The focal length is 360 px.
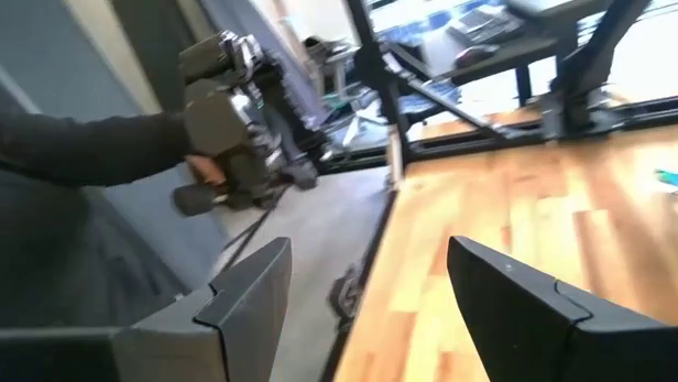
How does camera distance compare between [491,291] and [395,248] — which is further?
[395,248]

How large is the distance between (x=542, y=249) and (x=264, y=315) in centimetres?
55.7

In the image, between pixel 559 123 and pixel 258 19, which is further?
pixel 258 19

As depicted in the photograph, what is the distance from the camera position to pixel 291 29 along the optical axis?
3254 mm

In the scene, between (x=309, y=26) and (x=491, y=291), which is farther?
(x=309, y=26)

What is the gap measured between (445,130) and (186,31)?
94.51 inches

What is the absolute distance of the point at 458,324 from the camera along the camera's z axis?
1.586 ft

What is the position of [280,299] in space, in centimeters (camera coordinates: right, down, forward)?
(-1.5, 2.8, 9.1)

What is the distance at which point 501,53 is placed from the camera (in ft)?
3.611

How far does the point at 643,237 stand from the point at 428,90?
1.549ft

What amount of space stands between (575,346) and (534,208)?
0.620 m

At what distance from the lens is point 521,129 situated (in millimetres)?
796

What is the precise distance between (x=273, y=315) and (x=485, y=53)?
1.233 meters

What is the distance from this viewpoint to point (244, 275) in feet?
0.254

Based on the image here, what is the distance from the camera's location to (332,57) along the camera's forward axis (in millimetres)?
2683

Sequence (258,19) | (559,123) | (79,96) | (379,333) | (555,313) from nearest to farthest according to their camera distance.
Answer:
(555,313) → (379,333) → (559,123) → (79,96) → (258,19)

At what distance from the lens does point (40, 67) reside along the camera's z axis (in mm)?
1647

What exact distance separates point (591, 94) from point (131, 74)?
2.861 metres

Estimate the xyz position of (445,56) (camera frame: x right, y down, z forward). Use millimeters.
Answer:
(372, -470, 1241)

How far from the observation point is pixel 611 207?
0.543 m

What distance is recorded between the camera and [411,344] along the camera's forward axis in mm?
488

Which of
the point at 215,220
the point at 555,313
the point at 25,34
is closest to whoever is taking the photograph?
the point at 555,313

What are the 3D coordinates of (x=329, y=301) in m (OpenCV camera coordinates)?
(-0.014, 0.171, 0.559)
